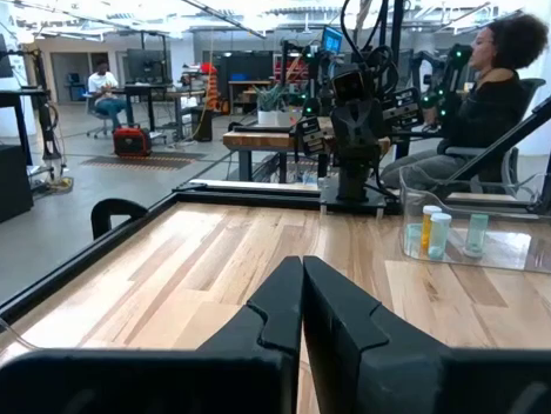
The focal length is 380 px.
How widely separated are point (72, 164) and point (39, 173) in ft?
3.736

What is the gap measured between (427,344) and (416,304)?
0.429 meters

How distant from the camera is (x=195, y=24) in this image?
4.807 meters

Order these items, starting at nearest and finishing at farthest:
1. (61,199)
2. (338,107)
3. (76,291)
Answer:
1. (76,291)
2. (338,107)
3. (61,199)

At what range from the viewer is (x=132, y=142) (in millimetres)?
5081

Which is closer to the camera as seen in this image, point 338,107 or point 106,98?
point 338,107

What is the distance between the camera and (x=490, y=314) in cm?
42.9

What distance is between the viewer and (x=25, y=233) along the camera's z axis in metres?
2.782

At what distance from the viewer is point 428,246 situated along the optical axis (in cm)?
56.2

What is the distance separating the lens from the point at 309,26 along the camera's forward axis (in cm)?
466.8

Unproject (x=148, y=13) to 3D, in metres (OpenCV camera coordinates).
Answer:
(-1.610, -2.453, 4.794)

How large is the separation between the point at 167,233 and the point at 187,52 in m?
4.862

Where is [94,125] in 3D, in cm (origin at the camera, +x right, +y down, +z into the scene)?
(-261.0, -117.8, 545.0)

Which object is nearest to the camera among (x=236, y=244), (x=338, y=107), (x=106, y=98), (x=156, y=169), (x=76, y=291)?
(x=76, y=291)

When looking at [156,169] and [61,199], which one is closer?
[61,199]

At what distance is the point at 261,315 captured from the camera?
0.227 feet

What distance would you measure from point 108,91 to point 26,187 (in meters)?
2.164

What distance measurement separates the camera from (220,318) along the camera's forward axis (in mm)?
423

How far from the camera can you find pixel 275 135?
180.6 centimetres

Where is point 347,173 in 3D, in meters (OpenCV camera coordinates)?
(0.140, -0.065, 0.748)

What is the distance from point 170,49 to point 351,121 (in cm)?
491.3

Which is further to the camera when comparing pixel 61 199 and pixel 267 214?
pixel 61 199

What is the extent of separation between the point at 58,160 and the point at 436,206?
434.1 centimetres
